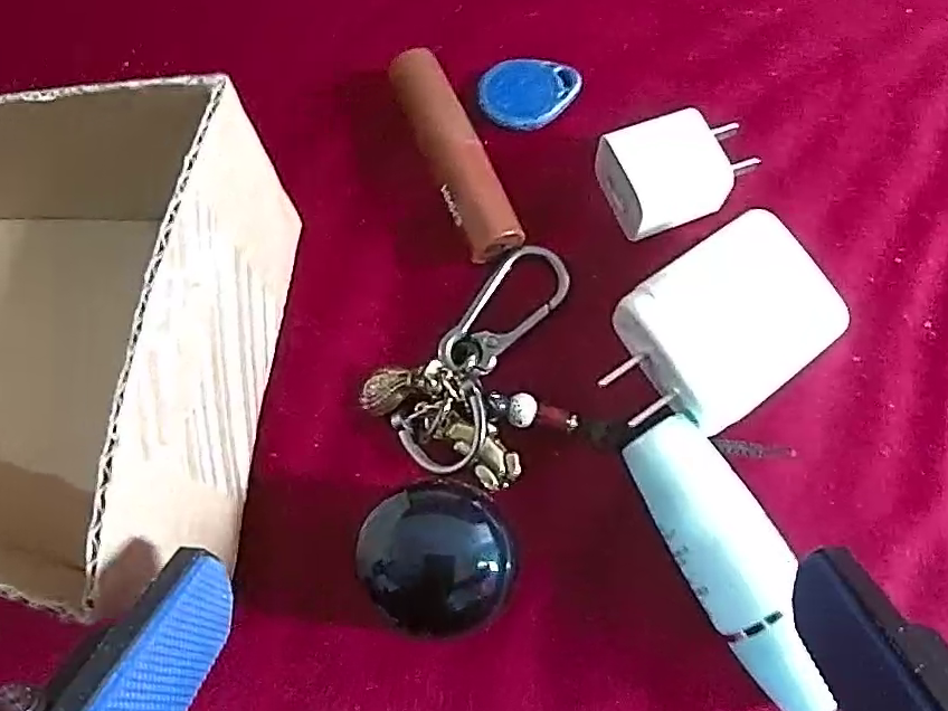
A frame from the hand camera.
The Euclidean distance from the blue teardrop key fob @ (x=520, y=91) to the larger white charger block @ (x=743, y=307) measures 101 mm.
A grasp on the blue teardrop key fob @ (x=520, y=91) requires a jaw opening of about 32 mm.
